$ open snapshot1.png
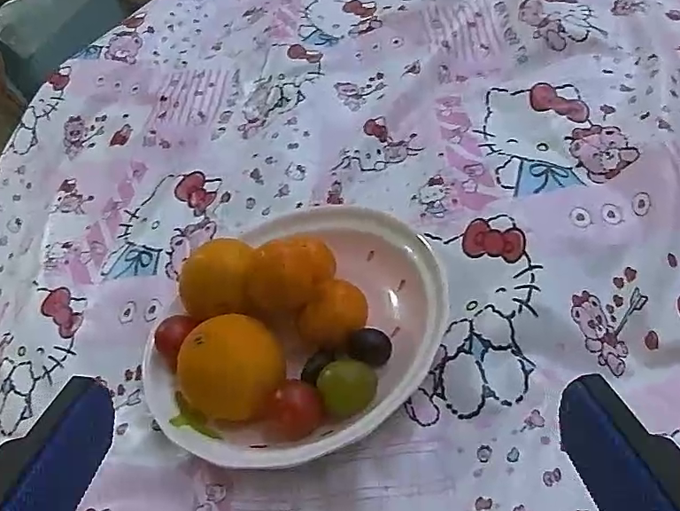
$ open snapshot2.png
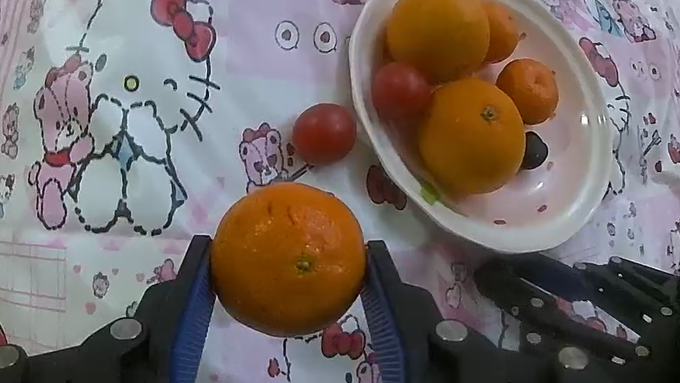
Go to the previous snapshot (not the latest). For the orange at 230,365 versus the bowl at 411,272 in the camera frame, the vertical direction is down.
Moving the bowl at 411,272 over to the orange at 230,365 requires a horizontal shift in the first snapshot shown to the left.
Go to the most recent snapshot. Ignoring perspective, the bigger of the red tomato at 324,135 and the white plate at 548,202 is the white plate.
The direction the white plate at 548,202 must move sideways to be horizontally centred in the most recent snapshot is left.
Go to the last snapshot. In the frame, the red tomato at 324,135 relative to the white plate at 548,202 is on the left.
